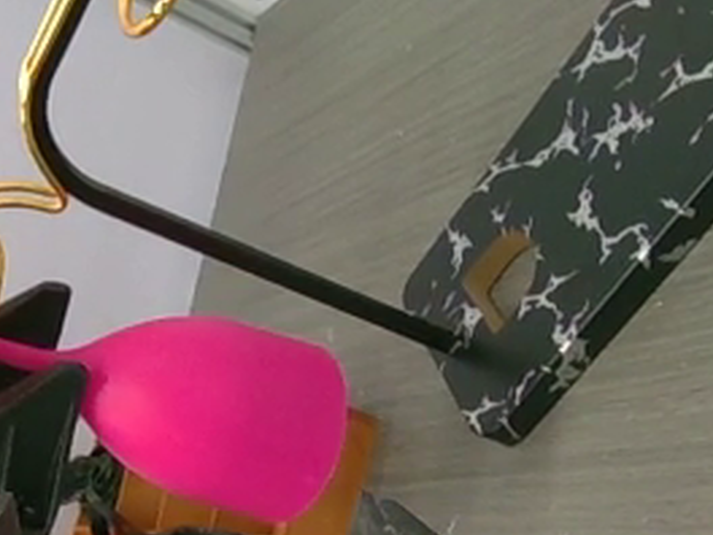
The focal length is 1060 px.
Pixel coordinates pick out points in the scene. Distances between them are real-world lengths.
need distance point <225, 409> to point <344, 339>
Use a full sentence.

Taking depth into account, point <225, 409> and point <344, 339> are 30.3 cm apart.

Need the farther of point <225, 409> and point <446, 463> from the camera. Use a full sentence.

Ranking point <225, 409> and point <446, 463> by depth, the farther comes out as point <446, 463>.

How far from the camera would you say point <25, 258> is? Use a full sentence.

The estimated depth of point <25, 258> from the camera is 91.2 cm.

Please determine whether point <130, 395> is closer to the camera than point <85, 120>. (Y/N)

Y

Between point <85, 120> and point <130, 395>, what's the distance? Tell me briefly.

The 3D distance between point <85, 120> and point <130, 395> comes to 62.3 cm.

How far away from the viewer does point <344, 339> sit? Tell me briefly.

The z-distance from the camera to point <344, 339> is 71.0 cm.

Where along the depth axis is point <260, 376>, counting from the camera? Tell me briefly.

From the lens, point <260, 376> is about 42.2 cm away.

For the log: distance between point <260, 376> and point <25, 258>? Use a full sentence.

Point <25, 258> lies at a distance from point <260, 376> of about 55.4 cm.

